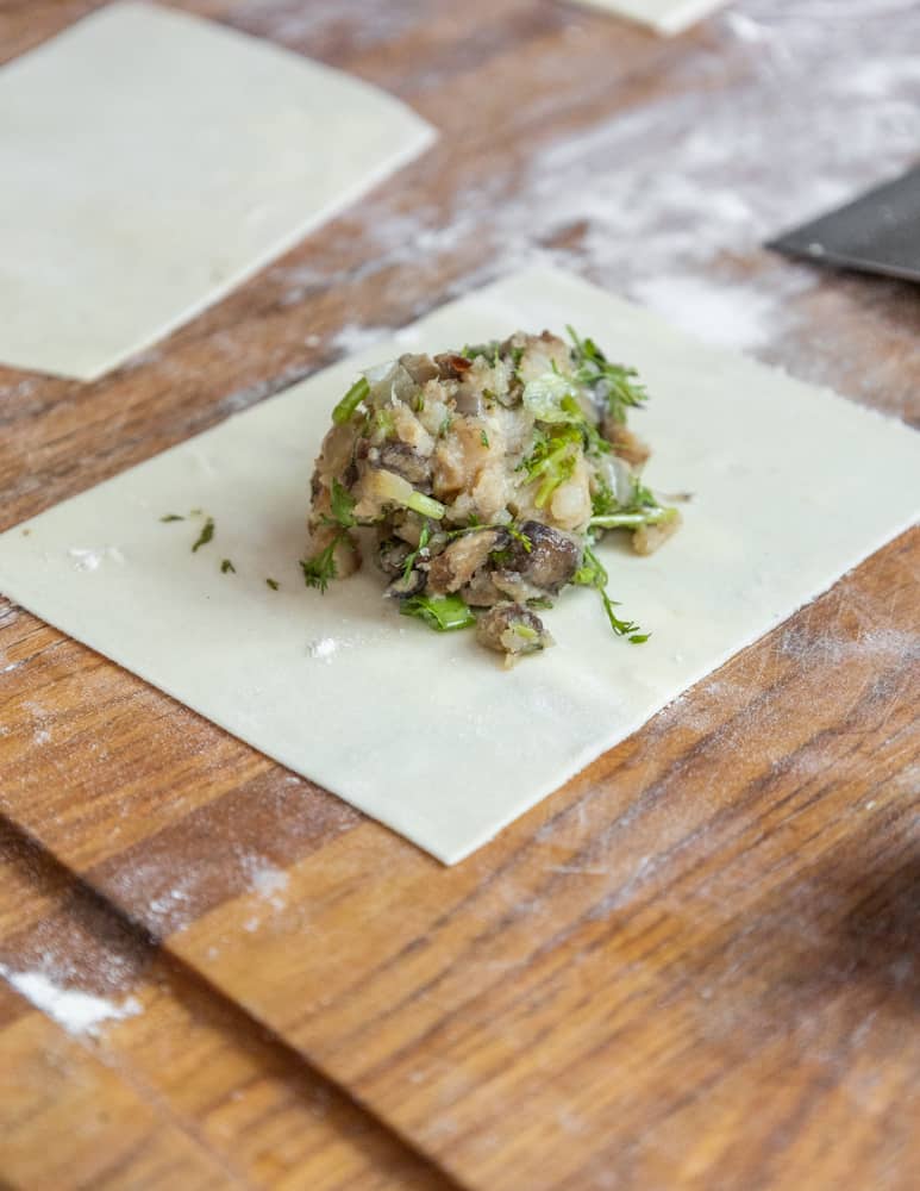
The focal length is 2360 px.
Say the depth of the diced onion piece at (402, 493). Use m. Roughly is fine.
Depth: 0.29 meters.
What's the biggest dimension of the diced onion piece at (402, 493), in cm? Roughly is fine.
Best guess, 1 centimeter.
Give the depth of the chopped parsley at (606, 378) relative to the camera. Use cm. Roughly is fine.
I'd say 31 centimeters.
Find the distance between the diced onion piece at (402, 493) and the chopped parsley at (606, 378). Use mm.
I get 38 millimeters.
